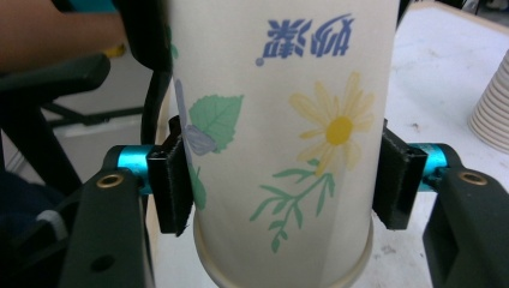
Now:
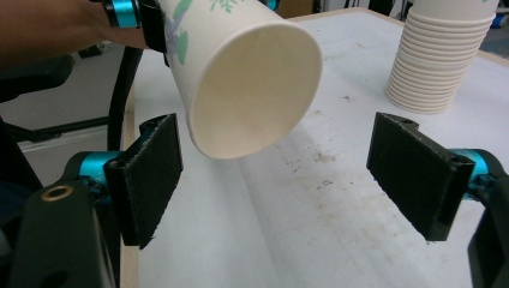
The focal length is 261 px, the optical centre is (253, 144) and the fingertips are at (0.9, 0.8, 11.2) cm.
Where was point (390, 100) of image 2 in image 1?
[476, 134]
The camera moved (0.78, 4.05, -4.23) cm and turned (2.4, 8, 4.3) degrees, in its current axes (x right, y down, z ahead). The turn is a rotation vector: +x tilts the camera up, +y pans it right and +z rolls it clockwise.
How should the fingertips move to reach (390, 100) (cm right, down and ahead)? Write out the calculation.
In image 1: (476, 134)
Lens distortion: small
Corrected for the turn = (476, 134) rotated by (-2.4, -8, -4.3) degrees = (418, 132)
Disparity in y = 132 - 100 = 32 px
Pixels from centre = 132 - 144 = -12 px
Depth = (focal length · move down - pixels from centre · move ahead) / disparity = (261 · 4.05 - (-12) · (-4.23)) / 32 = (1057.05 - 50.76) / 32 = 1006.29 / 32 = 31.4 cm
Right of the camera = (x - centre x) · depth / focal length = (390 - 253) · 31.4 / 261 = 16.5 cm
Down from the camera = (y - centre y) · depth / focal length = (100 - 144) · 31.4 / 261 = -5.3 cm
Offset = (right, down, depth) - fingertips = (16.5, -5.3, 31.4) - (0.9, 0.8, 11.2) = (15.6, -6.1, 20.2) cm
Between the fingers? no
